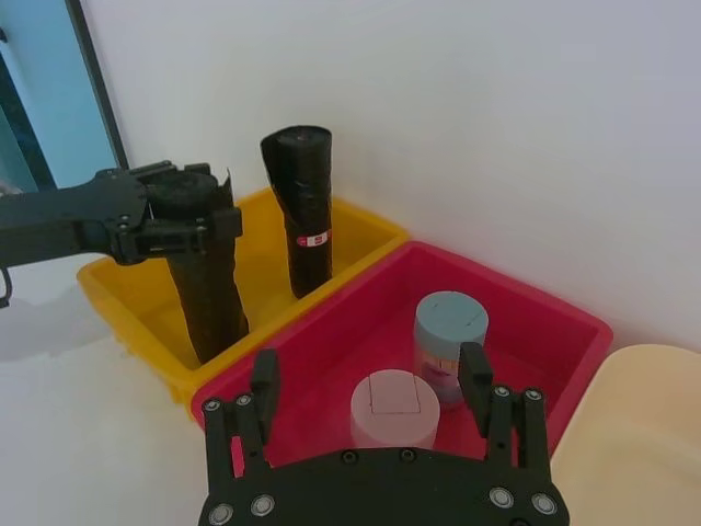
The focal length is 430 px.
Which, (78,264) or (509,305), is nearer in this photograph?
(509,305)

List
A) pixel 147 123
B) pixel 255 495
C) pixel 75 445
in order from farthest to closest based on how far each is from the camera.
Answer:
pixel 147 123 > pixel 75 445 > pixel 255 495

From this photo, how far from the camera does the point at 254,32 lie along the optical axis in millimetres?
434

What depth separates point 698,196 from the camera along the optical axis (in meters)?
0.252

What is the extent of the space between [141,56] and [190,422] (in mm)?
527

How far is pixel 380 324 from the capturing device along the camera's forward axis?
38.9 cm

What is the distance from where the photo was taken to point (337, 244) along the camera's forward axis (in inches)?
18.25

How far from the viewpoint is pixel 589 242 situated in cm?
30.8

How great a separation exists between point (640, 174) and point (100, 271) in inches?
15.95

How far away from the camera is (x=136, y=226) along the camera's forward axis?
24.4 cm

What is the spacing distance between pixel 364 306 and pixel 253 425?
0.728ft

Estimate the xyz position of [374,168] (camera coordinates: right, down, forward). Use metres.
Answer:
(0.025, -0.091, 0.415)

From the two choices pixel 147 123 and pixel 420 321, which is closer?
pixel 420 321

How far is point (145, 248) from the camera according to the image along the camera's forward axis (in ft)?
0.835

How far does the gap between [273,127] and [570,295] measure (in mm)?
346

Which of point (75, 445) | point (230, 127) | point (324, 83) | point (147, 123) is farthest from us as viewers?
point (147, 123)

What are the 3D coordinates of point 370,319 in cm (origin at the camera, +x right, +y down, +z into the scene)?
(2.0, 4.8, 37.4)

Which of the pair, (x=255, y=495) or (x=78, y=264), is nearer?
(x=255, y=495)

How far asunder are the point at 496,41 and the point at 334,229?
0.237 meters

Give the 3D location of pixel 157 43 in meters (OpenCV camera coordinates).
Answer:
(-0.250, -0.289, 0.562)

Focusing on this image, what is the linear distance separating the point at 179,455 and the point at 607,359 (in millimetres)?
293

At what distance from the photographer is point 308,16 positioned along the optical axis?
1.252ft

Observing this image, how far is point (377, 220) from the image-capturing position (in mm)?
426
